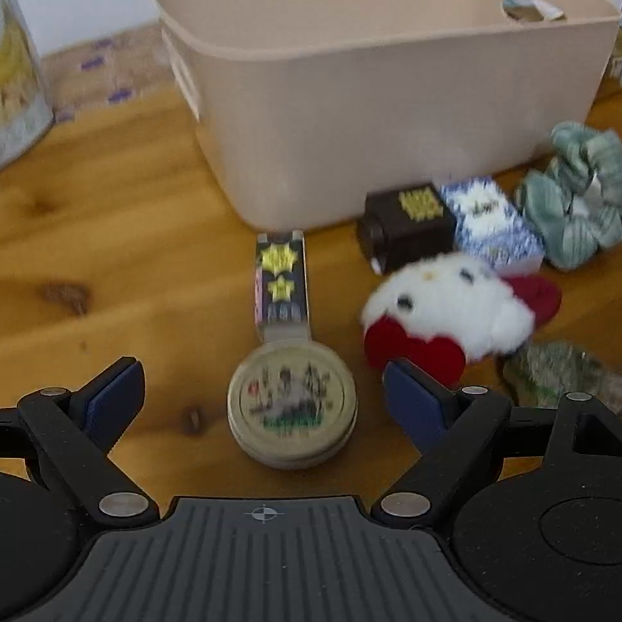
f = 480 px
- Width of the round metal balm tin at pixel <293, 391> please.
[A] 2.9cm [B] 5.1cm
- B
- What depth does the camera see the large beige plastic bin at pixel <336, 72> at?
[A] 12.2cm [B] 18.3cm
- B
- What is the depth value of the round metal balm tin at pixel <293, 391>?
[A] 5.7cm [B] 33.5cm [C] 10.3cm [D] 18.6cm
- D
